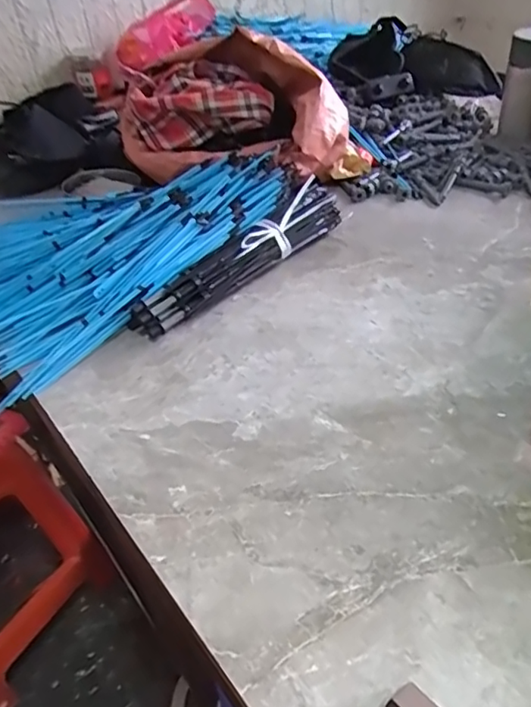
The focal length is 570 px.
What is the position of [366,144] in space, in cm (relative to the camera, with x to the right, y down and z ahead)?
(19.2, -39.9, 107.9)

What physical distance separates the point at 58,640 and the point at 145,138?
1054 mm

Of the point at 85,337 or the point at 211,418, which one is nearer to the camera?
the point at 211,418

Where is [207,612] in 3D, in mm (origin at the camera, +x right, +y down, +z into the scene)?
(-43, 190, 419)

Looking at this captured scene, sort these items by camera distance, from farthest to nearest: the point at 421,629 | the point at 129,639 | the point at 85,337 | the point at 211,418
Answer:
the point at 129,639 → the point at 85,337 → the point at 211,418 → the point at 421,629

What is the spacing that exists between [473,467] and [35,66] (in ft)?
5.286

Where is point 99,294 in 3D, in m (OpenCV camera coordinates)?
(-0.204, -0.073, 0.702)

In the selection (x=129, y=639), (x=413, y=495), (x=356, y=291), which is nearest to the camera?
(x=413, y=495)

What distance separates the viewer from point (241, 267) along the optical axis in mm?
754

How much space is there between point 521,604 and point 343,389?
254 mm

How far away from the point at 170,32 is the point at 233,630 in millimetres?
1573

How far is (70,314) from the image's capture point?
0.707 meters

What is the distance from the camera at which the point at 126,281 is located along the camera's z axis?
2.324 ft

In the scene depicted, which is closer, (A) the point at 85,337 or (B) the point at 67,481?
(A) the point at 85,337

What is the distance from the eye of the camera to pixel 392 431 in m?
0.542

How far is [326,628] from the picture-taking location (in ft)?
1.324

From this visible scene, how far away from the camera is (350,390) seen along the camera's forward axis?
58.9cm

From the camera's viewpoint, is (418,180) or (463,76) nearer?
(418,180)

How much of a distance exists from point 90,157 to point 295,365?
76.1 centimetres

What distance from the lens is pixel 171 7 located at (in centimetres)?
157.4

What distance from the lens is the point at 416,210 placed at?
0.913 m

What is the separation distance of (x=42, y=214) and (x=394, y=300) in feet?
1.915

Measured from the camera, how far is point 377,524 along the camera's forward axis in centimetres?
46.5
